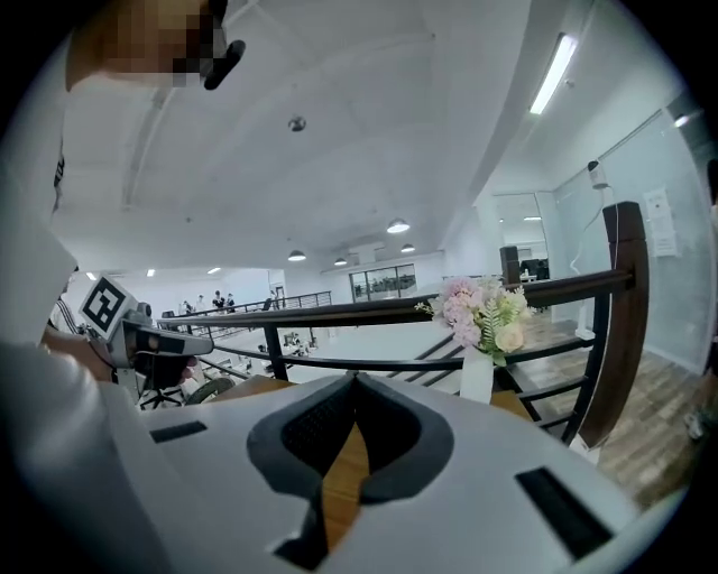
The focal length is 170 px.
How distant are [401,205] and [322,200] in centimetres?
227.6

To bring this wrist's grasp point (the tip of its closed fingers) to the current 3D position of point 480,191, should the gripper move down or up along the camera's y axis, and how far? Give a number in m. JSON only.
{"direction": "up", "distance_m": 1.441}

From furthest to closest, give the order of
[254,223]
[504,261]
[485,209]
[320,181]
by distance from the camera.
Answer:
[254,223] → [320,181] → [485,209] → [504,261]

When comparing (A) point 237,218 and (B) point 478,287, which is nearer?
(B) point 478,287

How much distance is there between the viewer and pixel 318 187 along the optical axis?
11.465ft

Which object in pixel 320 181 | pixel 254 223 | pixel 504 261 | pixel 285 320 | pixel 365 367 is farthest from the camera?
pixel 254 223

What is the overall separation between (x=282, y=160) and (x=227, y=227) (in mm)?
2480

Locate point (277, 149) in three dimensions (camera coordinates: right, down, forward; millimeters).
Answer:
(-1328, -2364, 2185)

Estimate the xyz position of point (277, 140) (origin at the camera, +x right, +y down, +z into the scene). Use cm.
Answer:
(-126.0, -238.4, 200.8)

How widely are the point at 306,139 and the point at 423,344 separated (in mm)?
3476

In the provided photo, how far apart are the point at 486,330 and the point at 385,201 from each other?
16.067ft

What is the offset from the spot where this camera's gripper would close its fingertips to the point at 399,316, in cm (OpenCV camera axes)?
(14.1, 2.7, 42.0)

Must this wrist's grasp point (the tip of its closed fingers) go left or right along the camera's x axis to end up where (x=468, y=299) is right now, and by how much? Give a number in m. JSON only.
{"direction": "right", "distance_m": 0.194}

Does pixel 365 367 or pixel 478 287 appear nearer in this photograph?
pixel 478 287

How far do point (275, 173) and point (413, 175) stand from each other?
9.745 feet

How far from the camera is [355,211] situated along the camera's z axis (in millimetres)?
4761

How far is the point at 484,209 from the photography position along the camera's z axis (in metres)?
2.250

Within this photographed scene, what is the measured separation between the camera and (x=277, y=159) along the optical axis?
7.926ft

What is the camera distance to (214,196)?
2.742 metres

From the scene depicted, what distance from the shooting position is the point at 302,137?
207.1cm

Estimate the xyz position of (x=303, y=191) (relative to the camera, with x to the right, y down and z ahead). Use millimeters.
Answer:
(-1251, -2325, 3502)

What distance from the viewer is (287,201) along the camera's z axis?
12.251 ft

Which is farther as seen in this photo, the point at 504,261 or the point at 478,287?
the point at 504,261

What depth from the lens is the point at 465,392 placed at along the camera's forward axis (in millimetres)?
320

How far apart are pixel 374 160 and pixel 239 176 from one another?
2.650 metres

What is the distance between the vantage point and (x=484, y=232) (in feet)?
7.522

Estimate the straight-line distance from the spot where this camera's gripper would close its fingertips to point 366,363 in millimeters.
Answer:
543
